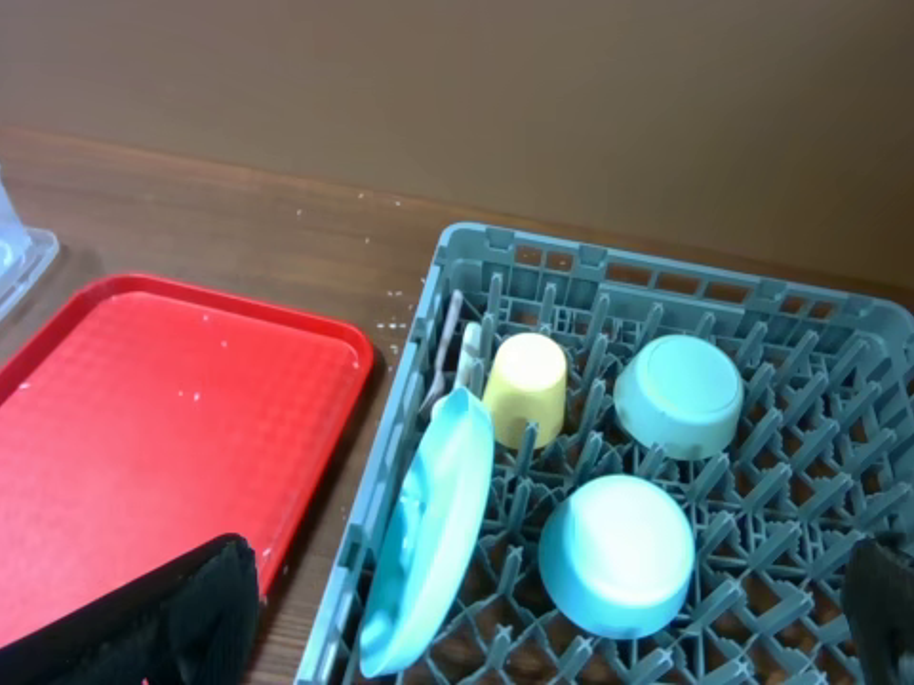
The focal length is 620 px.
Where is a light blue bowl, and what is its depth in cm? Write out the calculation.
Location: (617, 554)
Opposite edges: (615, 476), (615, 638)
Span in the image = 638 − 476 = 162 px
Actual span ≈ 11.0 cm
Depth = focal length × actual span ÷ span in the image = 620 × 11.0 ÷ 162 = 42.1 cm
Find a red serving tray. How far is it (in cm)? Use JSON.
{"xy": [143, 438], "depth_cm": 52.5}
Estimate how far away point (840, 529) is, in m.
0.548
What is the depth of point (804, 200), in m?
0.731
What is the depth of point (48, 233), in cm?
65.3
